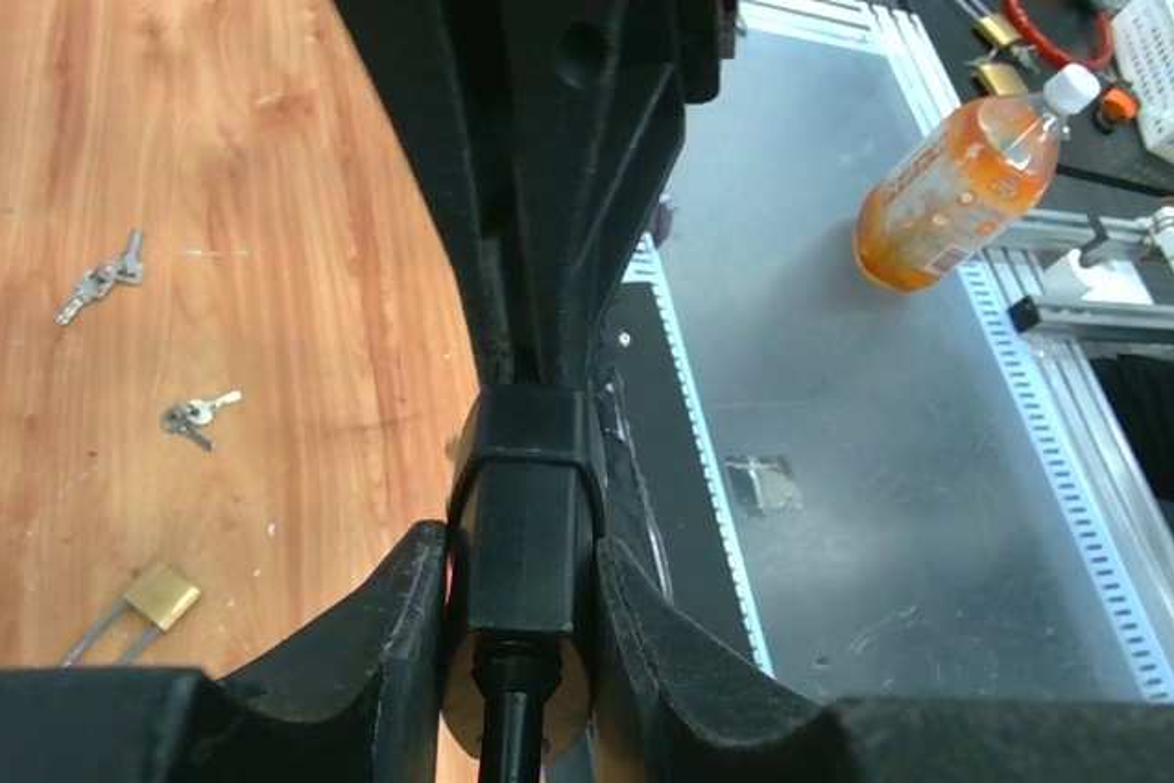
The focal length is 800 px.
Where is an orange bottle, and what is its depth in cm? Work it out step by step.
Position in the image: (970, 180)
Edges: (936, 130), (1020, 216)
Span in pixels = sqrt((1020 - 936)^2 + (216 - 130)^2) = 120 px
Physical span ≈ 9.3 cm
Distance from the camera = focal length * physical span / span in pixels = 800 * 9.3 / 120 = 62.0 cm
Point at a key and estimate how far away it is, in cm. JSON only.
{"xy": [176, 423], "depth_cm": 45.6}
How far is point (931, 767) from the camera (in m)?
0.033
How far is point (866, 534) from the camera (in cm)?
59.2
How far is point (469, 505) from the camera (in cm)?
12.5
